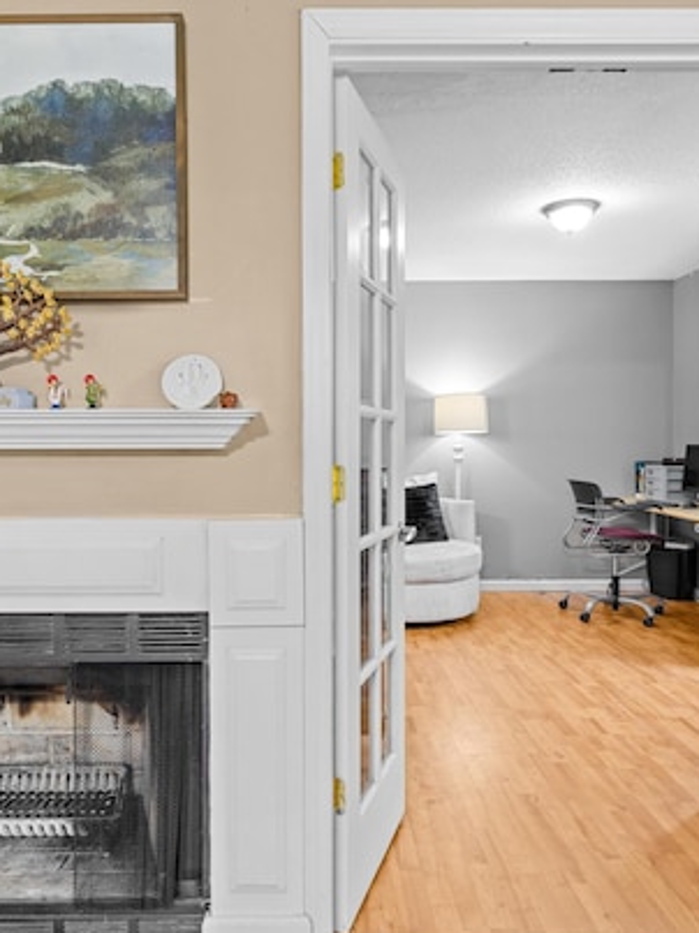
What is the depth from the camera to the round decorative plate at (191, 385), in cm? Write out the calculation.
Edges: (159, 382), (224, 382)
Actual size across the view: about 14.5 cm
Size in pixels = 224 - 159 = 65 px
Focal length: about 860 px
Depth = focal length * actual size / size in pixels = 860 * 14.5 / 65 = 191.8 cm
